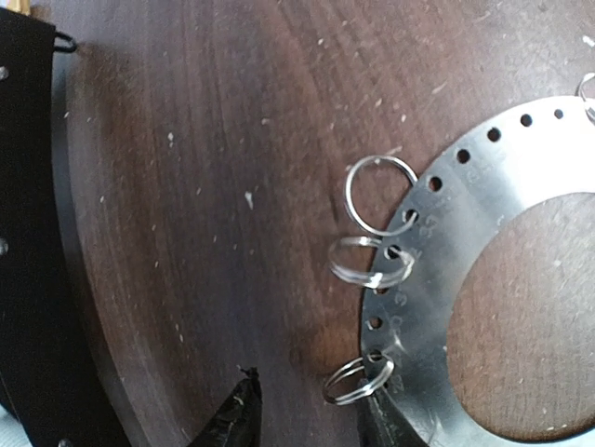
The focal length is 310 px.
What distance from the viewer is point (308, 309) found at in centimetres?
10.2

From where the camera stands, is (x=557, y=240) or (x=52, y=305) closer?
(x=557, y=240)

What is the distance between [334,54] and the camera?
91 mm

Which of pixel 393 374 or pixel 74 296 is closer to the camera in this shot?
pixel 393 374

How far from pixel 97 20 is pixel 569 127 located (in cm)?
25.1

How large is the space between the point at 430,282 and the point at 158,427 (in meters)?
0.16

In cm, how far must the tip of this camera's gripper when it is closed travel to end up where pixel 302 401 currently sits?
1.7

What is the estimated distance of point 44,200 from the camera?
12.6 cm

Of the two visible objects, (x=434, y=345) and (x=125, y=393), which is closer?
(x=434, y=345)

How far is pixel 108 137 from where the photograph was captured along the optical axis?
0.14 metres

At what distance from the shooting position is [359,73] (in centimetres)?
8.9

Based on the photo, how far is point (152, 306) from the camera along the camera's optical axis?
13.0 centimetres

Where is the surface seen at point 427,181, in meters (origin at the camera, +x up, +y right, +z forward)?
(0.015, 0.035, 0.085)

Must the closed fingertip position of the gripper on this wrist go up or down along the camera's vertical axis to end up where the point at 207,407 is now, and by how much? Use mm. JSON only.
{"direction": "down", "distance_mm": 28}

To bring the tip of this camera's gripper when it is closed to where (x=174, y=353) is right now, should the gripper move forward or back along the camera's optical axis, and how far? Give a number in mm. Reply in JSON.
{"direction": "forward", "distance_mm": 34}

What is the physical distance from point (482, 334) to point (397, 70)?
85mm

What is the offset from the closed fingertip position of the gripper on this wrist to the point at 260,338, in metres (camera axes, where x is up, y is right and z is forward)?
(0.014, -0.018, 0.016)

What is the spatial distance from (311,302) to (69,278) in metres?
0.13

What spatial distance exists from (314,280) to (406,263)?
30mm

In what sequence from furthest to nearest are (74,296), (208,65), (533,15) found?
(74,296) > (208,65) > (533,15)

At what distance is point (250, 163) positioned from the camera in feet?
0.35

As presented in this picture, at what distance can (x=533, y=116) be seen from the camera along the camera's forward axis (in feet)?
0.23

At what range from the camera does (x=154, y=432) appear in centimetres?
14.3

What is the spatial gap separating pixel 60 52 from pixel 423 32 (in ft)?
0.72

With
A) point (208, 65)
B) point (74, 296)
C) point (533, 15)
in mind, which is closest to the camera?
point (533, 15)

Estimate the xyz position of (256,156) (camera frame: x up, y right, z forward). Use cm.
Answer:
(2.6, -1.7, 10.4)

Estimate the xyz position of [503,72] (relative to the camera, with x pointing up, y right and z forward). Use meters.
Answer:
(0.048, 0.059, 0.073)
